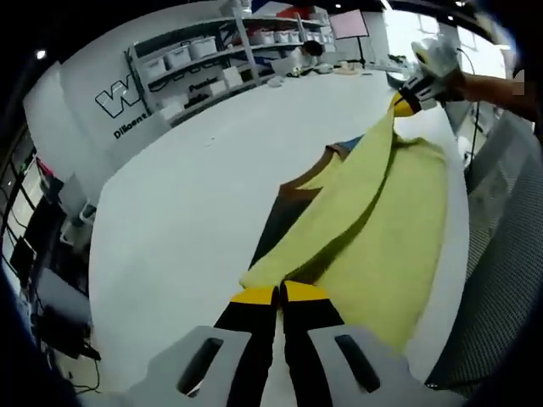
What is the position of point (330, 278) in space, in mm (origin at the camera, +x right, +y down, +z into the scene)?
(45, 62, 133)

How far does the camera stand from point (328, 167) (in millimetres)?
256

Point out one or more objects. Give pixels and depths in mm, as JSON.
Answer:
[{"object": "yellow garment", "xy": [385, 229], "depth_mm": 152}, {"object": "white table", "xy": [187, 195], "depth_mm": 301}]

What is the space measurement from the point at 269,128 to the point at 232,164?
162 mm

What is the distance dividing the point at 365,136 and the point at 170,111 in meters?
2.093

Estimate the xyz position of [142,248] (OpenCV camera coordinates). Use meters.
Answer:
(-0.222, 0.075, 0.233)

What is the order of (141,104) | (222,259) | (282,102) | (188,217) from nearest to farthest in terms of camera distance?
(222,259), (188,217), (282,102), (141,104)

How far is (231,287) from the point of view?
0.165m

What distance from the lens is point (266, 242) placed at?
0.191 meters

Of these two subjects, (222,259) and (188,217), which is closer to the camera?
(222,259)

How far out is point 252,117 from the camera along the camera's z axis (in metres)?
0.534

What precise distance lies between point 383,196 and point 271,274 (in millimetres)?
148

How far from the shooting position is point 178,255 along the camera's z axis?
0.679ft

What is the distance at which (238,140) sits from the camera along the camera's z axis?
417mm

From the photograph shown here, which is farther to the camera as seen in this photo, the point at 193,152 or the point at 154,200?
the point at 193,152

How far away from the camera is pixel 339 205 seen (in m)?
0.183

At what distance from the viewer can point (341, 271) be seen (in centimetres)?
13.4

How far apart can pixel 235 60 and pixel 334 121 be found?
313.5 cm
